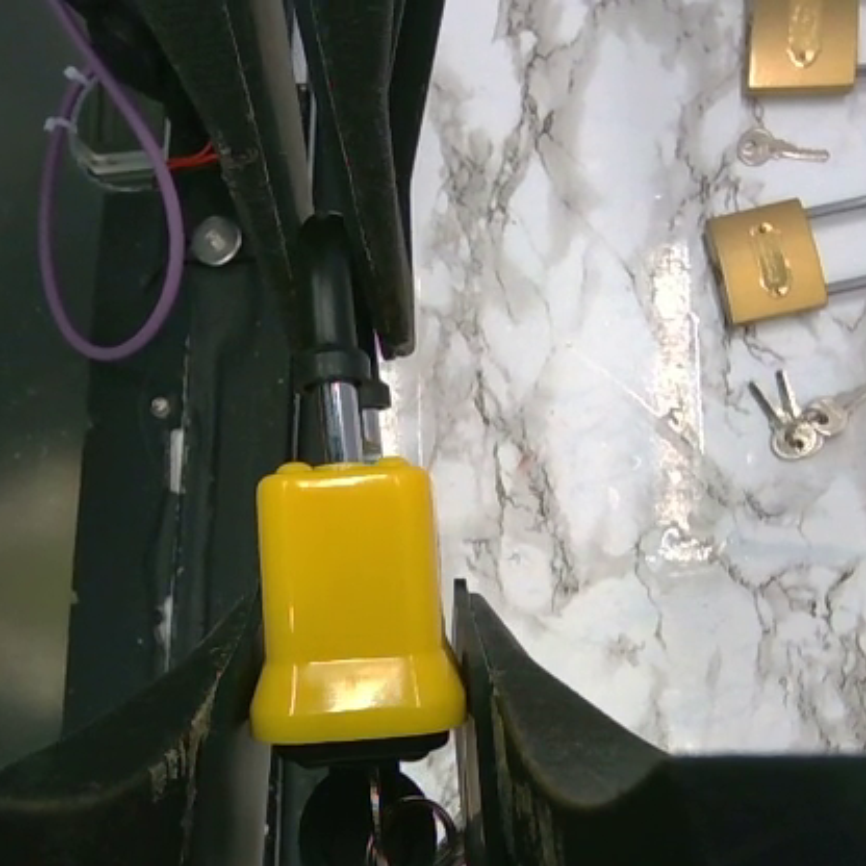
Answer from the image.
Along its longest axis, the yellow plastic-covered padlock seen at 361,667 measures 3 centimeters.
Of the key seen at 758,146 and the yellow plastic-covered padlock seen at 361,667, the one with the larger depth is the key.
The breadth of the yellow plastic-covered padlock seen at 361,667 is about 2 centimeters.
